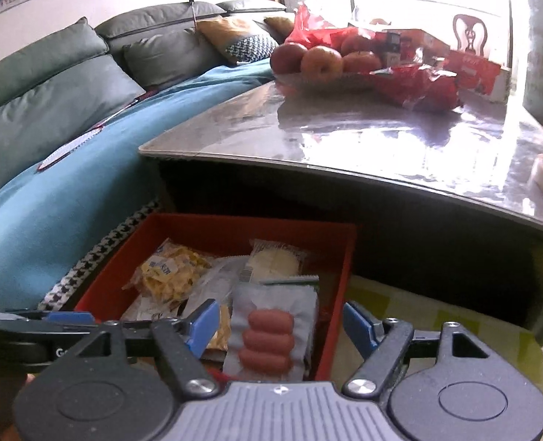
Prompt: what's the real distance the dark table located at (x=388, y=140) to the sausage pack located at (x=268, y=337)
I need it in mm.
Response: My estimate is 231 millimetres.

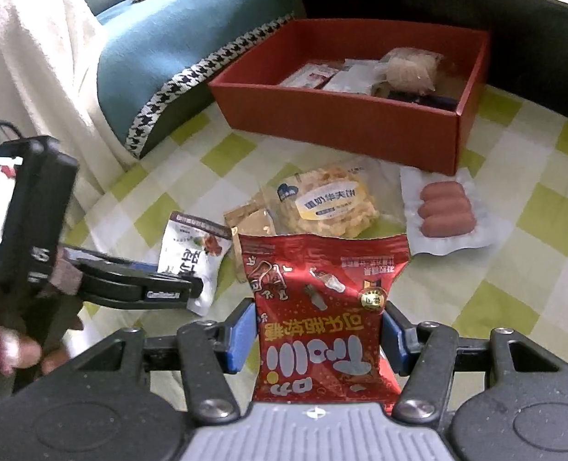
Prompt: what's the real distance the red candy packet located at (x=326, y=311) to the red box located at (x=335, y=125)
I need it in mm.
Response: My estimate is 231 millimetres.

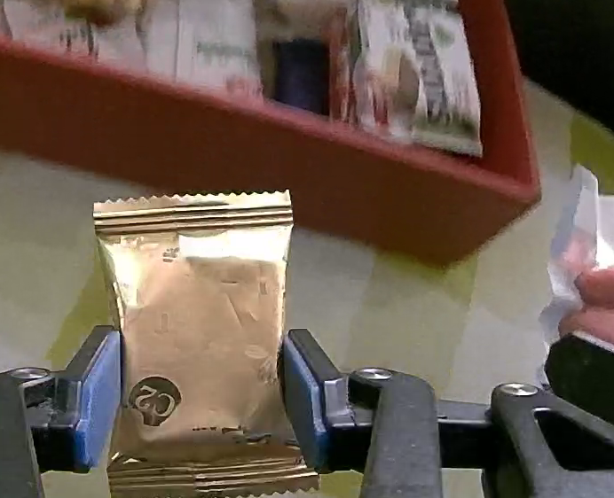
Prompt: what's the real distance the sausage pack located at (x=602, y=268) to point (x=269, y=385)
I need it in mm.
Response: My estimate is 107 millimetres.

